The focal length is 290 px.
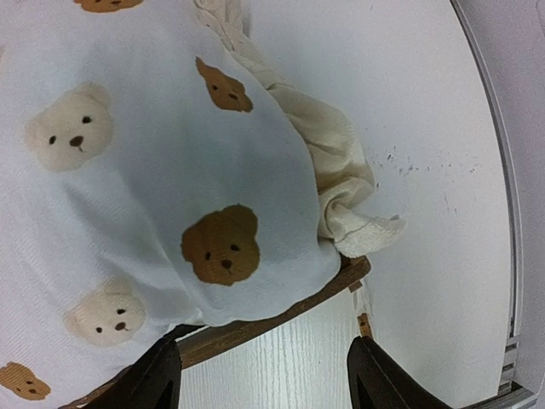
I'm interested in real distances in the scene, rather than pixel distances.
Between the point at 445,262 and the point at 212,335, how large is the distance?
0.243 meters

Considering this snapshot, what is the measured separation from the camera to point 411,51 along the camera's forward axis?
295 millimetres

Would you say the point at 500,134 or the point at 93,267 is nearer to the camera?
the point at 93,267

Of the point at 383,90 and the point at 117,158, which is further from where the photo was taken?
the point at 383,90

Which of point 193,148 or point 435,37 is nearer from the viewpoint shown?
point 193,148

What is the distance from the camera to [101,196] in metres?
0.098

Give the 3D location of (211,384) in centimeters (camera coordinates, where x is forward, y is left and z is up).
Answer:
(26.3, 5.7, -18.7)

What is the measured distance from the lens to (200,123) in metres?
0.121

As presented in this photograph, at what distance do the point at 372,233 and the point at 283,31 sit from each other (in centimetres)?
27.6

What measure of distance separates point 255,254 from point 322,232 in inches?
1.56

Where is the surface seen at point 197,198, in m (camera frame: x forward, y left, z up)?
(0.119, 0.028, 0.003)

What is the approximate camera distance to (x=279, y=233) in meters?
0.128

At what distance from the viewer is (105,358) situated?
0.387ft

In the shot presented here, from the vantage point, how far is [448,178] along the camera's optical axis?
275mm

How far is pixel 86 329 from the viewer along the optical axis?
107 millimetres

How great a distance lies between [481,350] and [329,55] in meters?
0.386

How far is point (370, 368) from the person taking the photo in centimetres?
7.8

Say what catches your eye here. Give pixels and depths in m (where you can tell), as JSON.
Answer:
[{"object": "frame rail", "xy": [281, 316]}, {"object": "cushion", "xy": [154, 170], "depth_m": 0.110}]
